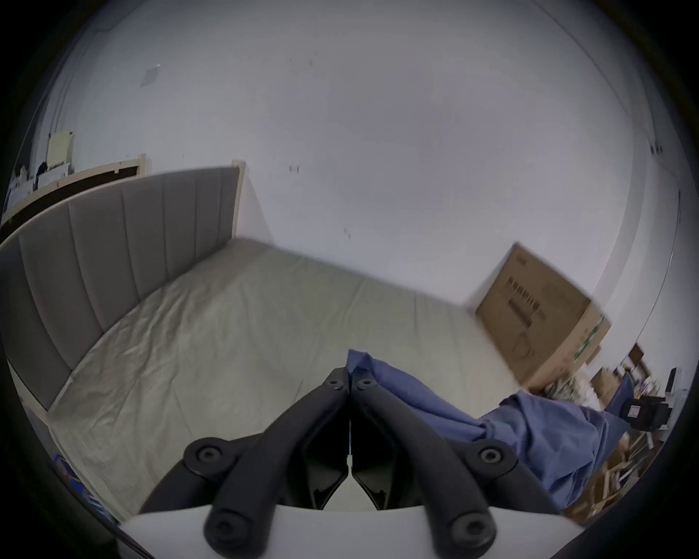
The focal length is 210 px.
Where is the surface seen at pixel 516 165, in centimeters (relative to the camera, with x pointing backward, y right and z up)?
(-72.2, 85.0, 58.8)

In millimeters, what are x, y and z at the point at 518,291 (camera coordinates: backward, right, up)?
(-850, 885, -57)

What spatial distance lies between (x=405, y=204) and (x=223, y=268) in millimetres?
833

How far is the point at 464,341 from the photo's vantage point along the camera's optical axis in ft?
2.650

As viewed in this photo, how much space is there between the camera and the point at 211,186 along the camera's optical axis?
0.628 m

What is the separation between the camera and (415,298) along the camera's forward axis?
101.1cm

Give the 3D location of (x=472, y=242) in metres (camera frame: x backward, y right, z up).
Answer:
(-0.957, 0.647, 0.202)

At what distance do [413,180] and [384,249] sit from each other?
1.193ft

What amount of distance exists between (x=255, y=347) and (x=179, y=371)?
205 millimetres

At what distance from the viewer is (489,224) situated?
0.902m

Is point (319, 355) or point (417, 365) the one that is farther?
point (417, 365)

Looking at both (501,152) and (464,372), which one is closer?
(464,372)

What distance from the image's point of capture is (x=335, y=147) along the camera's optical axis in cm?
79.5

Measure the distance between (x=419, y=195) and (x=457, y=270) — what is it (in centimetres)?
46.3

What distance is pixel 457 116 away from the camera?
660 mm

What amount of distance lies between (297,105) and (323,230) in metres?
0.631

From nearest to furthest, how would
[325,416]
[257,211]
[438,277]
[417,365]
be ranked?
[325,416] → [417,365] → [257,211] → [438,277]

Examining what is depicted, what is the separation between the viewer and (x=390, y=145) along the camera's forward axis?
2.534 feet

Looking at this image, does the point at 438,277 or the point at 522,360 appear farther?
the point at 438,277

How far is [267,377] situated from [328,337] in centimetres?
22.8

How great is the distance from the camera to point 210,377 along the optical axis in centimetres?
35.5

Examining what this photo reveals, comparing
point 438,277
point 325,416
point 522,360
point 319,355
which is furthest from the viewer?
point 438,277

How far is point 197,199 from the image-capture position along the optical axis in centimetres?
57.4
